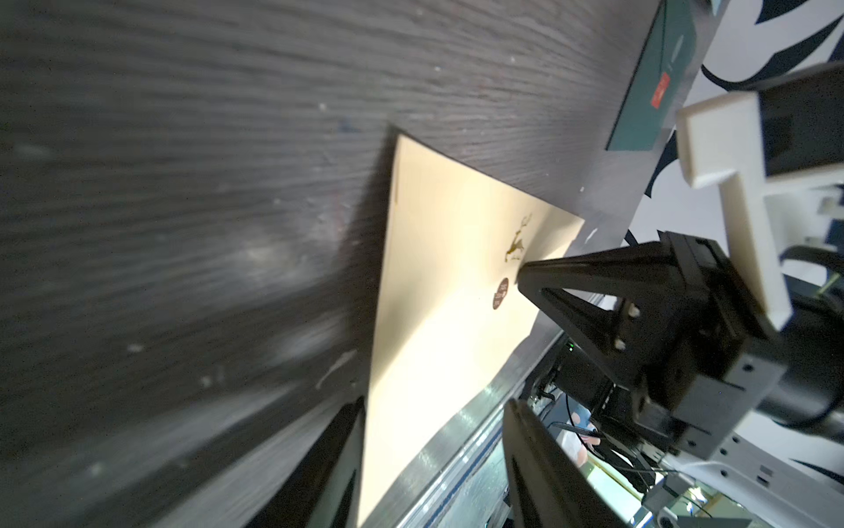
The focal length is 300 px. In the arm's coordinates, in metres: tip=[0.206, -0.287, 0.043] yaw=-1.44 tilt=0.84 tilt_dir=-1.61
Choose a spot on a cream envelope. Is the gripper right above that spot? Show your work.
Cream envelope: at (455, 316)
Spot straight below the gripper: (372, 368)
Offset right in the image ~ 0.049 m
Offset up in the image ~ -0.009 m (as if seen from straight overhead; perspective puts the point's pixel above the landing spot)
Image right, in the arm's axes = (cos(yaw), sin(yaw)) = (cos(-1.44), sin(-1.44)) = (0.130, -0.991)
Image up, in the arm's axes = (-sin(yaw), cos(yaw)) = (0.991, 0.130)
Move = offset right * image right + offset up * image up = 0.049 * (0.130, -0.991) + (-0.009) * (0.991, 0.130) = (-0.003, -0.050) m
New position = tip + move = (0.206, -0.287) + (-0.003, -0.050) = (0.203, -0.337) m
Distance to move = sqrt((-0.003)**2 + (-0.050)**2) = 0.050 m
Lined up (within 0.02 m)? 0.050 >= 0.02, so no
